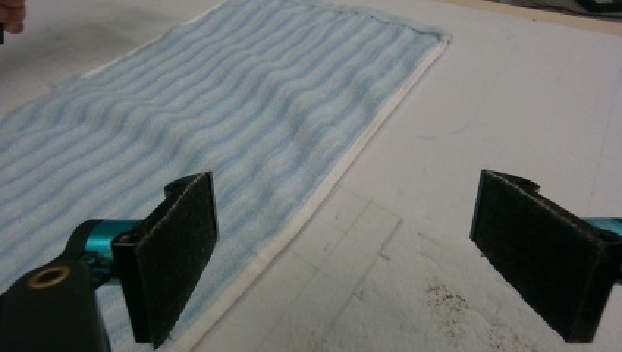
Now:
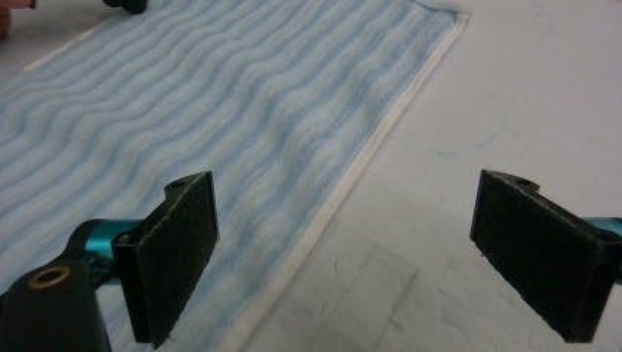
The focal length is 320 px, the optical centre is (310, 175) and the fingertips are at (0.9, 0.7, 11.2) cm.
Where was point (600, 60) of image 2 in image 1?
[556, 71]
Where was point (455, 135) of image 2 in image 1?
[436, 125]
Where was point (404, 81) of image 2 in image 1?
[396, 85]
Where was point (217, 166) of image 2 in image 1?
[243, 147]
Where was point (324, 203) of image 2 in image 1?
[330, 172]
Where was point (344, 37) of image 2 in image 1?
[347, 53]
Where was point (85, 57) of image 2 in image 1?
[132, 69]
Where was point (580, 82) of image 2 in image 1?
[539, 87]
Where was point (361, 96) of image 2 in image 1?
[361, 96]
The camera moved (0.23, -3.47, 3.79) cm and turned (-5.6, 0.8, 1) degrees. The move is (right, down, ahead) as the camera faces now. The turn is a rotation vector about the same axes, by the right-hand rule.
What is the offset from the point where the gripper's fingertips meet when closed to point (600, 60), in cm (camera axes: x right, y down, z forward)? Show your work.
Match in image 1: (556, 71)
Lens distortion: small
Corrected for the turn = (556, 71) rotated by (5.6, -0.8, -1) degrees = (556, 32)
Shift in x = 556 − 600 = -44 px
Pixels from centre = 556 − 310 = 246 px
Depth = (focal length × move right − pixels from centre × move ahead) ÷ shift = (320 × 0.23 − 246 × 3.79) ÷ (-44) = (73.6 − 932.34) ÷ (-44) = -858.74 ÷ (-44) = 19.5 cm
Right of the camera ≈ 17.8 cm
Down from the camera ≈ -7.1 cm
Offset = (right, down, depth) − fingertips = (17.8, -7.1, 19.5) − (0.9, 0.7, 11.2) = (16.9, -7.8, 8.3) cm
Between the fingers? no
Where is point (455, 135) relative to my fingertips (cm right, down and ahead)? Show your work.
Match in image 1: (436, 125)
Lens distortion: small
Corrected for the turn = (436, 125) rotated by (5.6, -0.8, -1) degrees = (432, 91)
Shift in y = 91 − 135 = -44 px
Pixels from centre = 91 − 175 = -84 px
Depth = (focal length × move down − pixels from centre × move ahead) ÷ shift = (320 × (-3.47) − (-84) × 3.79) ÷ (-44) = (-1110.4 − (-318.36)) ÷ (-44) = -792.04 ÷ (-44) = 18.0 cm
Right of the camera = (x − centre x) × depth ÷ focal length = (455 − 310) × 18.0 ÷ 320 = 8.2 cm
Down from the camera = (y − centre y) × depth ÷ focal length = (135 − 175) × 18.0 ÷ 320 = -2.2 cm
Offset = (right, down, depth) − fingertips = (8.2, -2.2, 18.0) − (0.9, 0.7, 11.2) = (7.3, -2.9, 6.8) cm
Between the fingers? no
